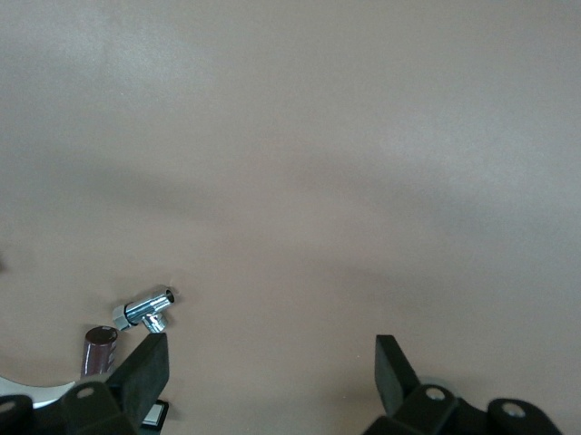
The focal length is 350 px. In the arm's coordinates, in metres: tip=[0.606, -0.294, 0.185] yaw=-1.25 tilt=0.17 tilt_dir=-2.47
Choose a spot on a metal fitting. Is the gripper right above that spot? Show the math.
Metal fitting: pixel (145, 310)
Where the gripper would land: (271, 237)
Gap right in the picture ≈ -0.125 m
Gap up in the picture ≈ -0.065 m
Picture right, in the arm's axes = (cos(yaw), sin(yaw)) = (cos(-1.25), sin(-1.25)) = (0.315, -0.949)
Picture up, in the arm's axes = (-sin(yaw), cos(yaw)) = (0.949, 0.315)
Move = gap right · picture right + gap up · picture up = -0.125 · (0.315, -0.949) + (-0.065) · (0.949, 0.315) = (-0.101, 0.098) m
New position = tip + move = (0.606, -0.294) + (-0.101, 0.098) = (0.505, -0.196) m
Distance to move = √((-0.101)² + 0.098²) = 0.141 m
Lined up (within 0.02 m)? 0.141 ≥ 0.02, so no
